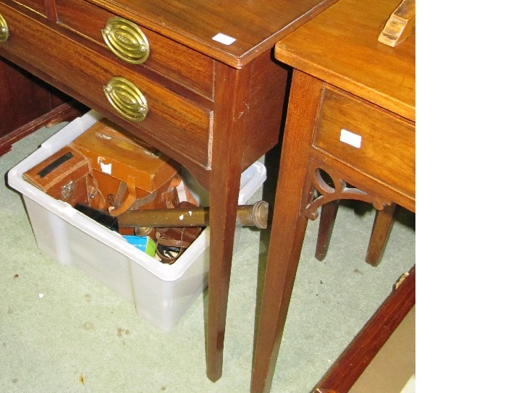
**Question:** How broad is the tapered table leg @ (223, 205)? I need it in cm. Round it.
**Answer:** The estimated width of the tapered table leg @ (223, 205) is 5 cm.

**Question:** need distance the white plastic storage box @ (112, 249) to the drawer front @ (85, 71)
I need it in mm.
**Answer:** Taking depth into account, the white plastic storage box @ (112, 249) and the drawer front @ (85, 71) are 532 mm apart.

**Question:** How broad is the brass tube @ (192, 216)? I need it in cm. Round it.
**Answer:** From the image, the width of the brass tube @ (192, 216) is estimated at 5 cm.

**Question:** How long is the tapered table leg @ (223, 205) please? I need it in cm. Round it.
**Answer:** Lengthwise, the tapered table leg @ (223, 205) comes in at around 59 cm.

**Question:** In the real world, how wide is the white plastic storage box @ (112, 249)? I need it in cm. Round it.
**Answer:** In reality, the white plastic storage box @ (112, 249) is 33 cm wide.

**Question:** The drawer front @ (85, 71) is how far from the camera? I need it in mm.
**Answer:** The drawer front @ (85, 71) sits 1968 mm from the camera.

